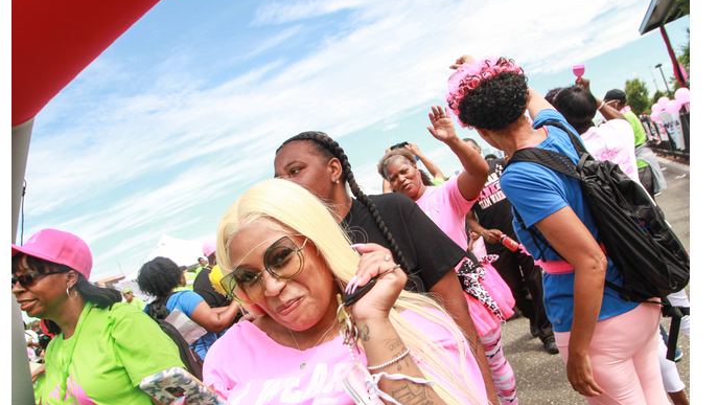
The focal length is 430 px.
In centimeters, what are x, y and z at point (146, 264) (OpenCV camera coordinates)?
(-204, 59, 412)

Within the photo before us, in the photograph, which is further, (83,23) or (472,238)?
(472,238)

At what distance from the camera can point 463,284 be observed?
2589mm

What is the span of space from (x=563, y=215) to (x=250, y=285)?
118cm

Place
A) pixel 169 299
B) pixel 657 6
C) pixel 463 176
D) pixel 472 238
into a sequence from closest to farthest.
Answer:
pixel 463 176
pixel 169 299
pixel 472 238
pixel 657 6

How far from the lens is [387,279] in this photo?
1.20 metres

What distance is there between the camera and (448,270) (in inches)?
79.4

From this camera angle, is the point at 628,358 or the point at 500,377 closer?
the point at 628,358

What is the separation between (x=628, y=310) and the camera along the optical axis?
1745 millimetres

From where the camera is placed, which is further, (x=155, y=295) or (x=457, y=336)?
(x=155, y=295)

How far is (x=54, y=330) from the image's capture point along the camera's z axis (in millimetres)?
2495

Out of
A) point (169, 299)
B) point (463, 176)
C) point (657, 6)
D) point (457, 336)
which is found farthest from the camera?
point (657, 6)

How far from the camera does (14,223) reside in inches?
89.0

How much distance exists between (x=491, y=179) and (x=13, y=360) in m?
3.80

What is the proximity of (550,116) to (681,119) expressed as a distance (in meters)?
15.5

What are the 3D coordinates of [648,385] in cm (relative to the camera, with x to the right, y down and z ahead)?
(121, 76, 183)

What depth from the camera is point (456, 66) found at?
230 cm

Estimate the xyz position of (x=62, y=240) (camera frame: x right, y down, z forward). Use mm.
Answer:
(-1613, 204, 2313)

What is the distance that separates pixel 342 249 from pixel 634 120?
5.15 metres

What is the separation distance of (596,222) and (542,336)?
10.7 feet

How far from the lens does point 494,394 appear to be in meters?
2.14

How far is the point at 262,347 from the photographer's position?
1.51 metres

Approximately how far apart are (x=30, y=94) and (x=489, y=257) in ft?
9.25
